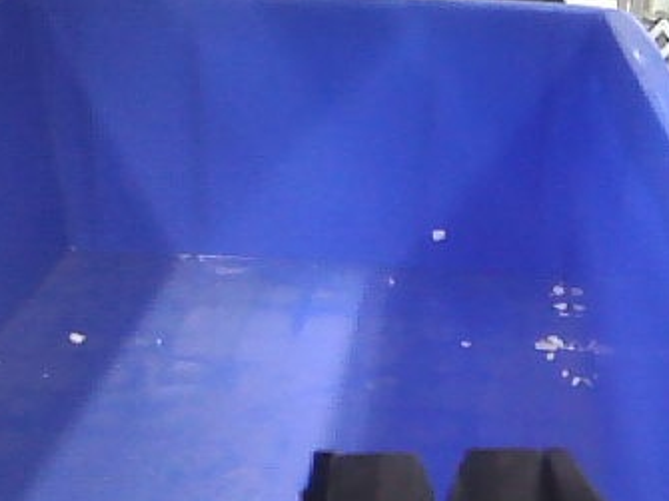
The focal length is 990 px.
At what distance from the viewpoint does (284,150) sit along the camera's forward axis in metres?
0.60

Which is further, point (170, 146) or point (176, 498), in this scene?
point (170, 146)

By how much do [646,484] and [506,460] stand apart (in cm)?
28.1

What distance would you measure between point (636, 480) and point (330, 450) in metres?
0.14

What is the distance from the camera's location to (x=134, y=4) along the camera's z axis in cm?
57.6

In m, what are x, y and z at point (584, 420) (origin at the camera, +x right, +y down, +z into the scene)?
(0.120, 0.082, 0.472)

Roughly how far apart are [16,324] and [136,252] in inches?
3.86

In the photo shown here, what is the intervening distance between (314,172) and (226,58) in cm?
8.3

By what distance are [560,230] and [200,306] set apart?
0.22m

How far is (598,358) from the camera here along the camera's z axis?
0.51m

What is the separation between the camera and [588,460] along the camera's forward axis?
444 mm

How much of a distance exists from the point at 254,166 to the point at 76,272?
0.400 ft

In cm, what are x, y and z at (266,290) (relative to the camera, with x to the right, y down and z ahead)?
(-4.0, 2.3, 59.4)

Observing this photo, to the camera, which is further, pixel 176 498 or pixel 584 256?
pixel 584 256

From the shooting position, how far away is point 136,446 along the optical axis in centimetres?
46.3

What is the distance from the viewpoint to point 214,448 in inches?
18.13

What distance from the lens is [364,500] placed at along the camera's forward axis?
10.3cm

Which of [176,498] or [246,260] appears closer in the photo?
[176,498]

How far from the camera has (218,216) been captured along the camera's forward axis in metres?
0.62

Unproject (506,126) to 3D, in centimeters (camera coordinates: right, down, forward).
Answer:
(10.0, -7.3, 57.5)

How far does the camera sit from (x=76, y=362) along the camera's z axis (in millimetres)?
525
